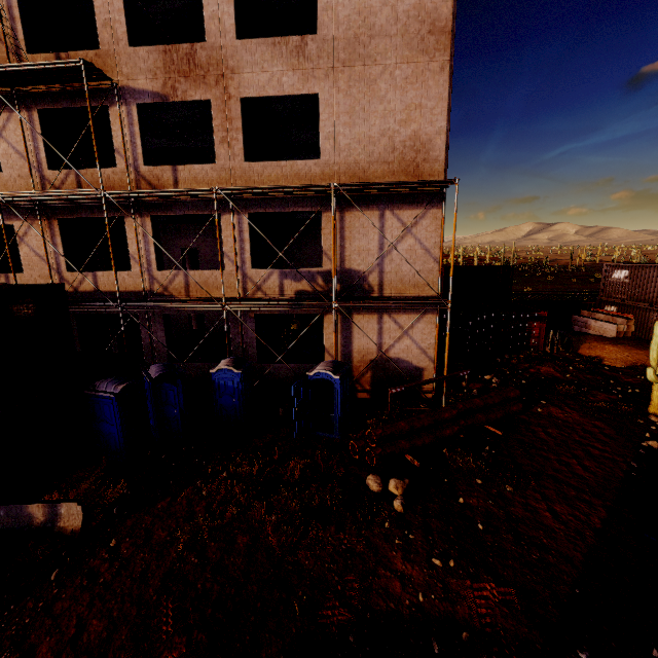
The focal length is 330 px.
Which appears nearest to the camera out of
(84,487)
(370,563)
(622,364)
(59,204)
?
(370,563)

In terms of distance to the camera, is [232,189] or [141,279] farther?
[141,279]

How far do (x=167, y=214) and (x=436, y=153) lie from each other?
34.8ft

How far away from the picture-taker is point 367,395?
46.4 feet

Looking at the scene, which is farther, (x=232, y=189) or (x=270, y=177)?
(x=270, y=177)

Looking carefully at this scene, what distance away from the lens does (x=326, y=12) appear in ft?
37.0

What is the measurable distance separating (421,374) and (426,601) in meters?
8.70

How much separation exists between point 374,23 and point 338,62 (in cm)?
165

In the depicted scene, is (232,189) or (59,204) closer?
(232,189)

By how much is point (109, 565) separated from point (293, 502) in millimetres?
3861

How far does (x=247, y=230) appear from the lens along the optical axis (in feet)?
42.8

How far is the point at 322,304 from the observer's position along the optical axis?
11.7m

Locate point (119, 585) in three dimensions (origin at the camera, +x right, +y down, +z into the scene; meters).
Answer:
(-3.94, 4.83, 6.20)

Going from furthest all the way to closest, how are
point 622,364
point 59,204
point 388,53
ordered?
point 622,364 > point 59,204 > point 388,53

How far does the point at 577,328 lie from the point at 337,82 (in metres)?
24.4

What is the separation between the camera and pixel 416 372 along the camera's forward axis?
13.8 meters

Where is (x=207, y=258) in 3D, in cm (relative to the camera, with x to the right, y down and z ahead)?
(-795, -460, 2147)

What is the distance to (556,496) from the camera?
8.28m

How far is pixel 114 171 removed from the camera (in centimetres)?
1294

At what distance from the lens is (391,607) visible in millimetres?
5809

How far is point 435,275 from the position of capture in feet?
42.2

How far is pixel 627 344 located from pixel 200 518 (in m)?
24.3

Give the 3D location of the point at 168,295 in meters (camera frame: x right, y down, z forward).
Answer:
(-6.78, -1.41, 13.87)
